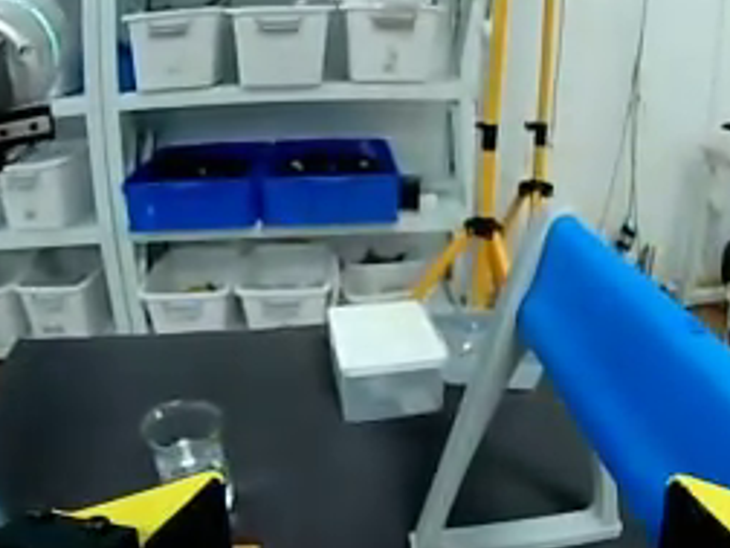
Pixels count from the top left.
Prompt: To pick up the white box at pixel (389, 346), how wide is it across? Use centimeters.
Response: Approximately 10.6 centimeters.

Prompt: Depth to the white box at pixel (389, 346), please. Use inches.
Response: Approximately 23.4 inches.

